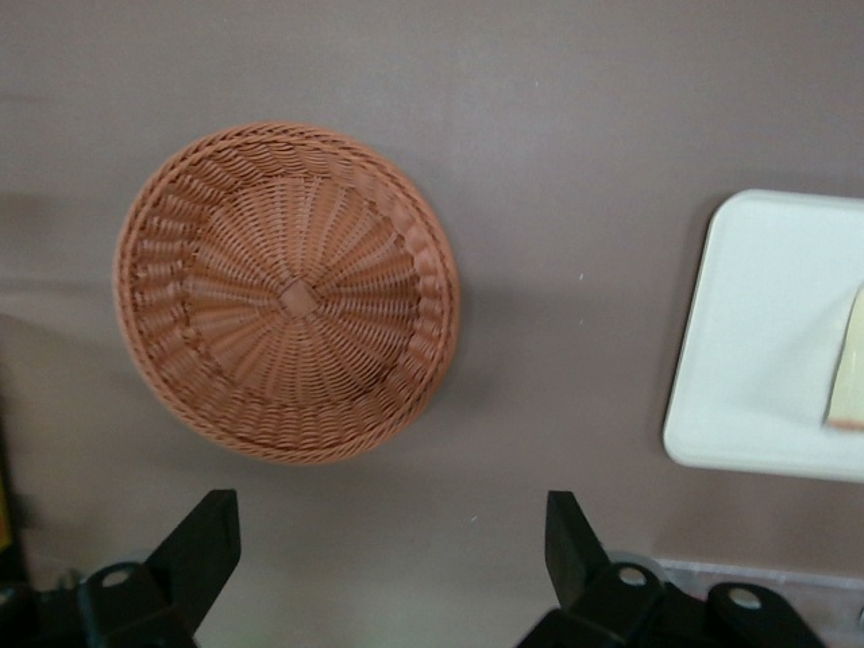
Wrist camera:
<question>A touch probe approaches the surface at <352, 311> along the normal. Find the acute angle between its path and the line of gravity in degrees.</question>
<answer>About 1°</answer>
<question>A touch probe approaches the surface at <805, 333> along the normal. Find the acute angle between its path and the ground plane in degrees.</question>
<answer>About 90°</answer>
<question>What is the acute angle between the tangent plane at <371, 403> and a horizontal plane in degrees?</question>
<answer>About 59°</answer>
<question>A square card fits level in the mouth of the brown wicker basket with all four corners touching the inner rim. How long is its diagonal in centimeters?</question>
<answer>About 27.3 cm</answer>
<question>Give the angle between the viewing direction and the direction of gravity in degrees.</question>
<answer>About 15°</answer>
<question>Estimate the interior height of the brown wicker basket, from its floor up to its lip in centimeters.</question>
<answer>About 4.5 cm</answer>
